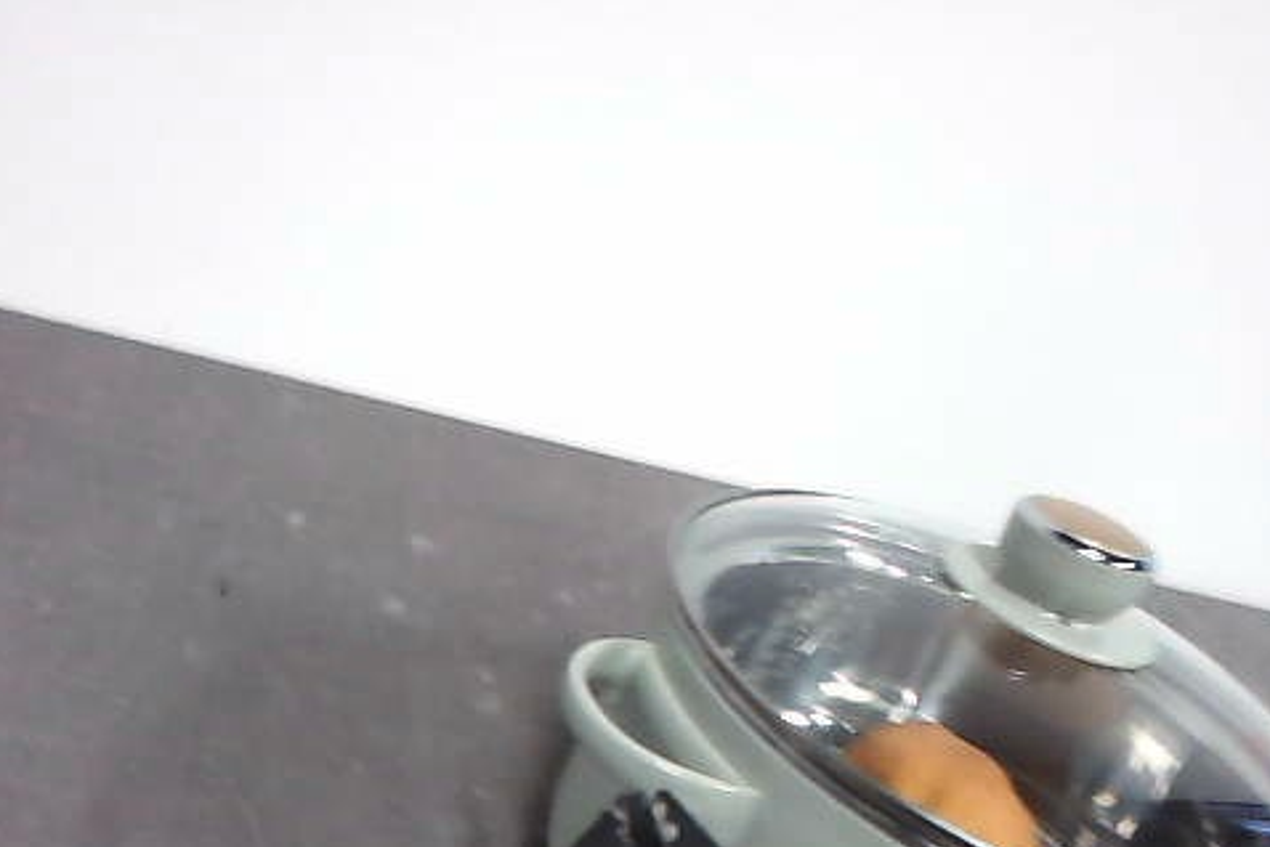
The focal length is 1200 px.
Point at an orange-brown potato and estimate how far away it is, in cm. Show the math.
Position in the image: (923, 760)
Opposite edges: (868, 733), (1034, 822)
Size in pixels = √((1034 - 868)² + (822 - 733)²) = 188 px
Actual size ≈ 6.1 cm
Depth = focal length × actual size / size in pixels = 1200 × 6.1 / 188 = 38.9 cm
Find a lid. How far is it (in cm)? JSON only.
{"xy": [1199, 811], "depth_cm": 42.8}
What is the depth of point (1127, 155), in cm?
81.2
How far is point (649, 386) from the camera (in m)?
0.848
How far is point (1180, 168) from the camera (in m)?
0.823
